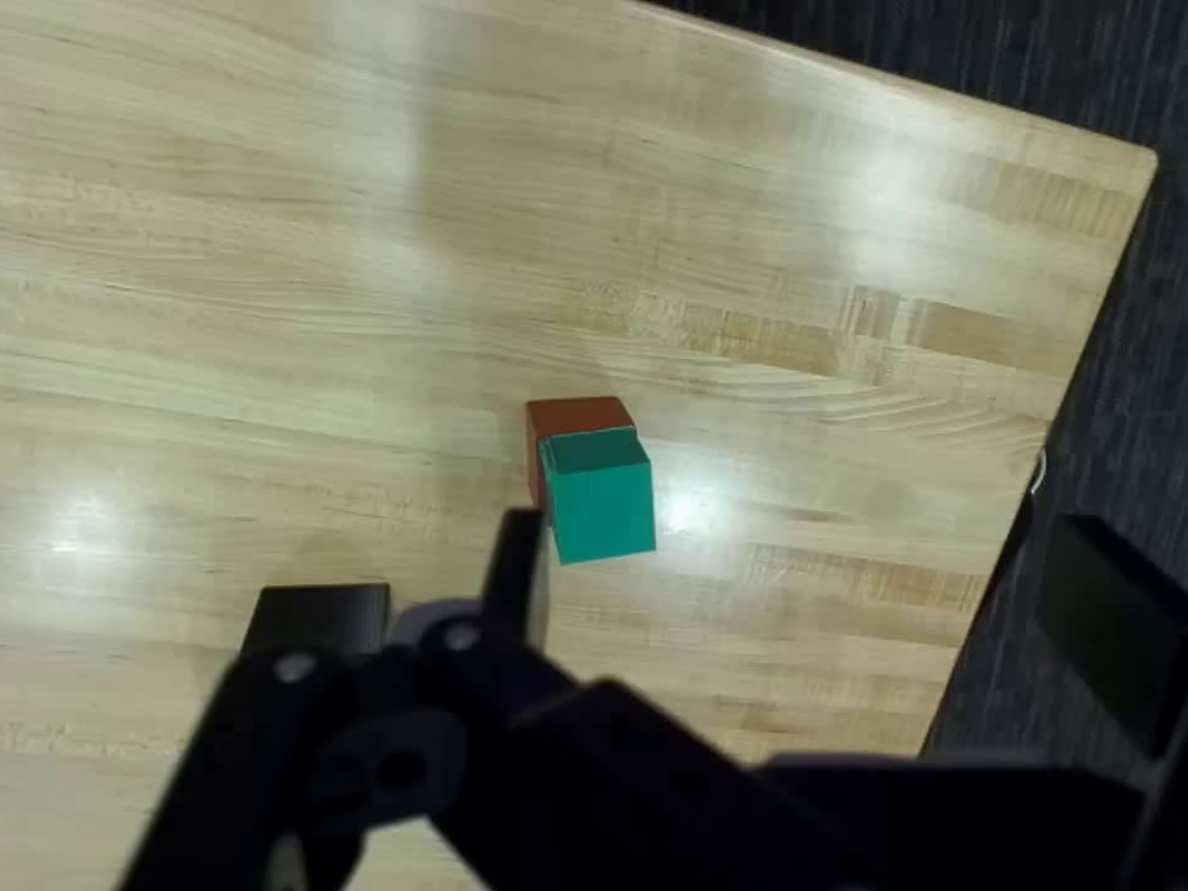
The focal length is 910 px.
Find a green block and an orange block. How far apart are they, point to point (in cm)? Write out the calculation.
Green block: pixel (594, 462), depth ≈ 40.4 cm
Orange block: pixel (594, 412), depth ≈ 45.9 cm
Offset in the image plane ≈ 2.4 cm
Depth offset = 45.9 − 40.4 = 5.5 cm
Total distance = √(offset in the image plane² + depth offset²) = √(2.4² + 5.5²) = 6.0 cm
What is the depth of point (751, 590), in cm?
53.8
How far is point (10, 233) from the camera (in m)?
0.41
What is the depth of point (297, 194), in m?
0.42
